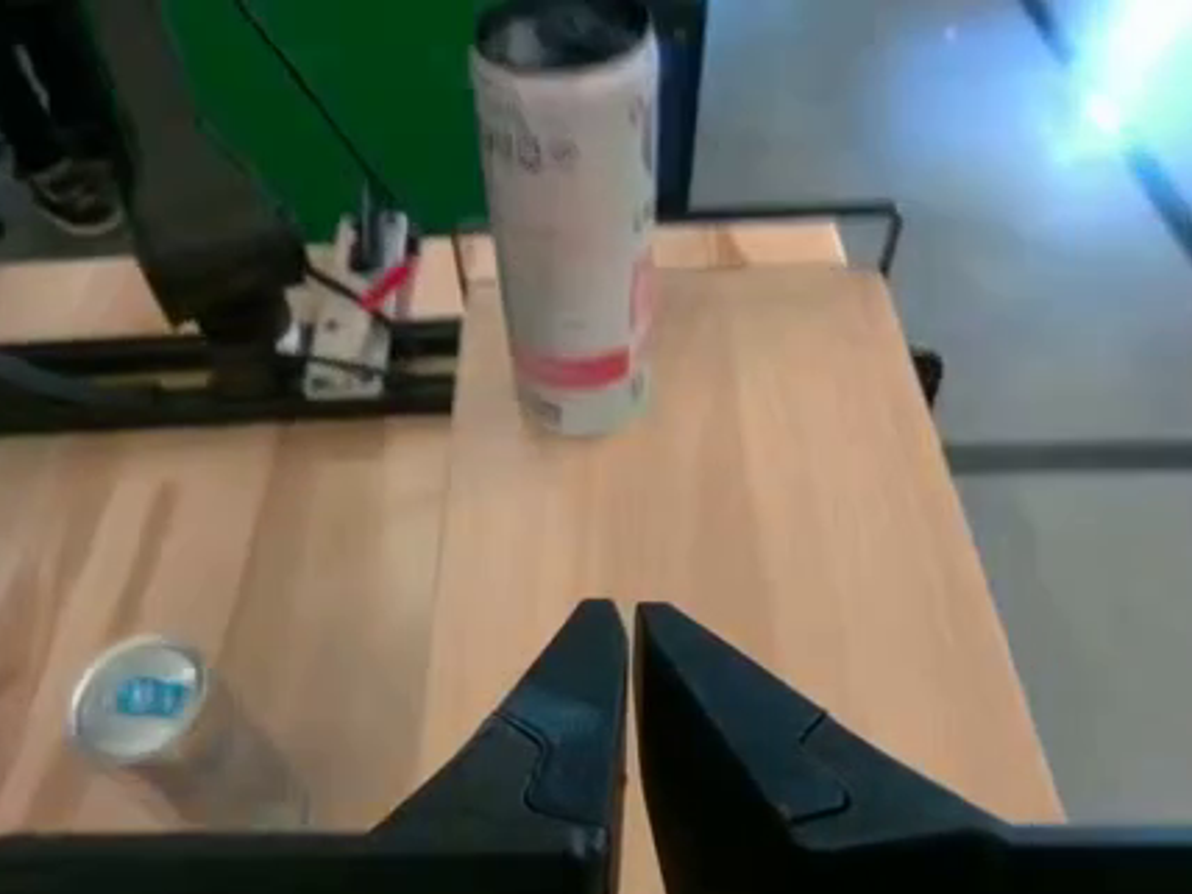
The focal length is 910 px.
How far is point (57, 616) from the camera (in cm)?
51.1
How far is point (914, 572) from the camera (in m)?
0.322
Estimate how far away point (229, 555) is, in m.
0.530
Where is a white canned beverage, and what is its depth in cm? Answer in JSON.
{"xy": [566, 59], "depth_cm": 26.0}
